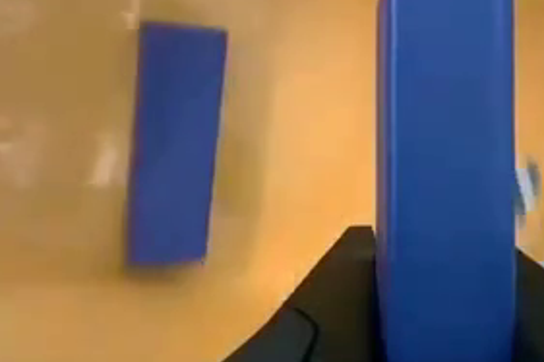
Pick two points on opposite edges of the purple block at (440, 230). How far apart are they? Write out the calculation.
Physical size: about 1.6 cm
Endpoints: (376, 230), (513, 230)
Apparent size = 513 - 376 = 137 px
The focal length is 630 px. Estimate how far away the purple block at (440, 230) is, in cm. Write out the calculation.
Distance = focal length * physical size / apparent size = 630 * 1.6 / 137 = 7.4 cm
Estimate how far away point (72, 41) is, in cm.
18.9
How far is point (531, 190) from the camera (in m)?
0.192
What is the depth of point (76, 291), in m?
0.179
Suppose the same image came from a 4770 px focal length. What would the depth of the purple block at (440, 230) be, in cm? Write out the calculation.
Distance = focal length * physical size / apparent size = 4770 * 1.6 / 137 = 55.7 cm
